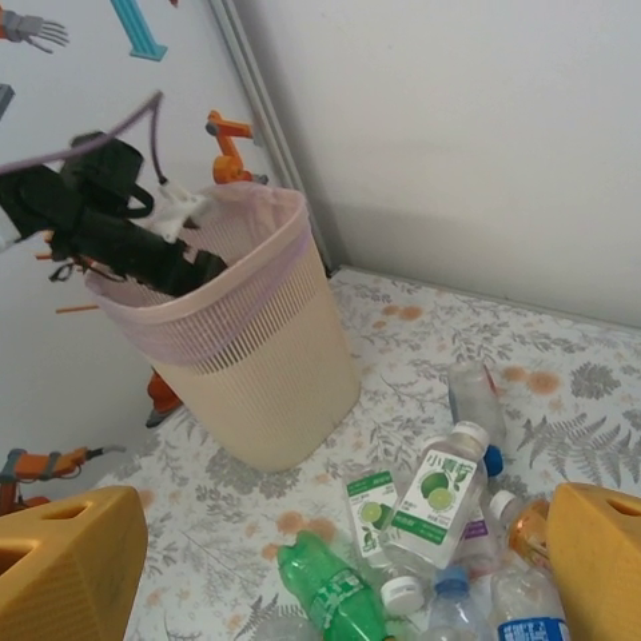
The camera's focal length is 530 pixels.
Question: Would the green bottle @ column 339, row 604 remain out ahead of the end effector after it moves 0.1 m forward? Answer yes or no.
Answer: yes

Question: Work out how far left or right the green bottle @ column 339, row 604 is from the claw.
Answer: left by 0.004 m

